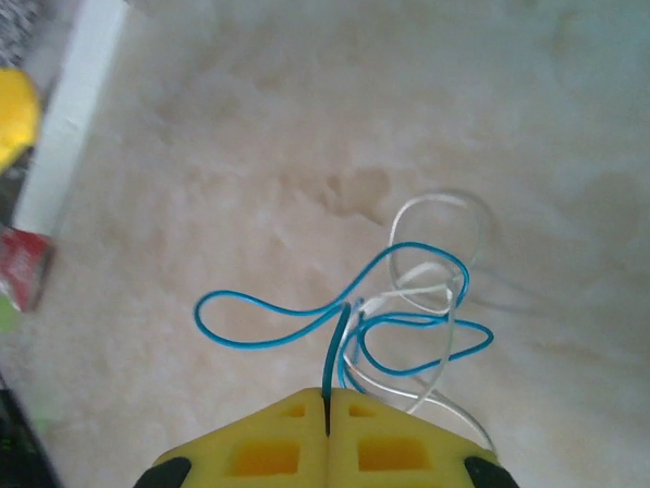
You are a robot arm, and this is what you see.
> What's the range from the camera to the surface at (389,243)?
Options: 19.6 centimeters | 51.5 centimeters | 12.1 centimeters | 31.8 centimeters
19.6 centimeters
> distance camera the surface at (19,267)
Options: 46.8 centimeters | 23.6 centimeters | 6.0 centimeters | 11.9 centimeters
46.8 centimeters
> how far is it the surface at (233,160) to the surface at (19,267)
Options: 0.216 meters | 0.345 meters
0.345 meters
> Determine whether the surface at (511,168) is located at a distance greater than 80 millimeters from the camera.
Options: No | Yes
Yes
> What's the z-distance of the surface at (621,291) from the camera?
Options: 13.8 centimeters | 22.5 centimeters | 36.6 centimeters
13.8 centimeters
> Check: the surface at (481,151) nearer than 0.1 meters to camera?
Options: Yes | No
No
